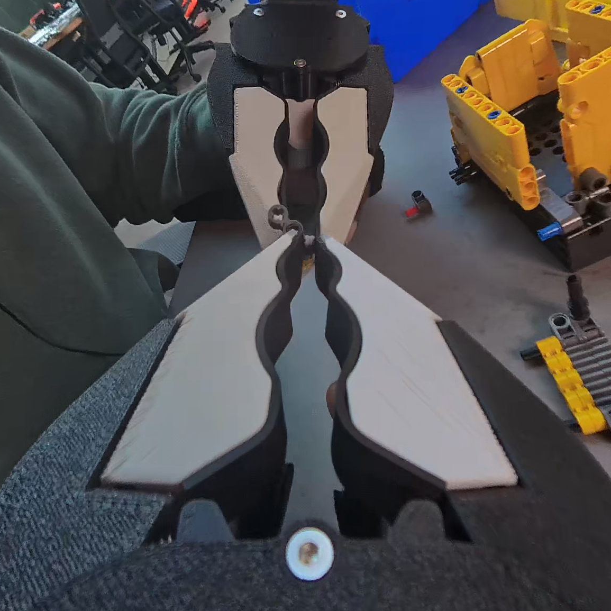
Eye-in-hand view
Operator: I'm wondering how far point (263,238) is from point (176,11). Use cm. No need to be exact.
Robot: 422 cm.
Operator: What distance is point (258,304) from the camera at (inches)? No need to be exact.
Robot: 4 in.
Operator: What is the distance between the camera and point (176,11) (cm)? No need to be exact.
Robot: 344 cm.
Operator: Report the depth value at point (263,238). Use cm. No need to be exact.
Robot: 18 cm.
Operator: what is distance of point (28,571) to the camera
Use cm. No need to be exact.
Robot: 6 cm.
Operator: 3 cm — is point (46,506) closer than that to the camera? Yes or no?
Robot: No.
